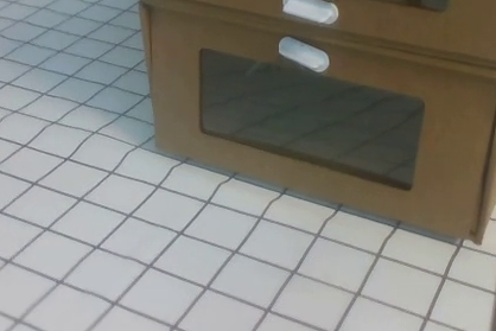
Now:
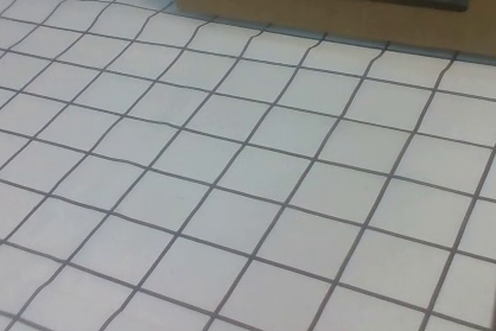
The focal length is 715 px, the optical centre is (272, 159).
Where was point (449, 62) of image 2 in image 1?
[392, 229]
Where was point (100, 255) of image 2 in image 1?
out of view
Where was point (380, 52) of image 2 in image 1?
[333, 212]
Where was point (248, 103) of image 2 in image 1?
[212, 248]
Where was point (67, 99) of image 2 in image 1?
[44, 224]
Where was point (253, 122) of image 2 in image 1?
[215, 268]
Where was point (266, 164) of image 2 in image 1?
[224, 310]
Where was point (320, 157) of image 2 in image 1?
[273, 309]
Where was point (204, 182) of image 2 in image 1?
[166, 322]
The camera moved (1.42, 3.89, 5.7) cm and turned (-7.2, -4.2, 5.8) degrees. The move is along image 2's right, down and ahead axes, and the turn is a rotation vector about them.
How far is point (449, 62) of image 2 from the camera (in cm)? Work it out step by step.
Same point in image 1: (392, 229)
Lens distortion: small
Corrected for the turn = (392, 229) rotated by (7.2, 4.2, -5.8) degrees = (448, 124)
Disparity in y = 124 - 62 = 62 px
Pixels from centre = 124 - 159 = -35 px
Depth = (focal length · move down - pixels from centre · move ahead) / disparity = (715 · 3.89 - (-35) · 5.7) / 62 = (2781.35 - (-199.5)) / 62 = 2980.85 / 62 = 48.1 cm
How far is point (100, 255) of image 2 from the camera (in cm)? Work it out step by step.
Same point in image 1: out of view, so can't triangulate
Depth by eye ≈ 39.9 cm
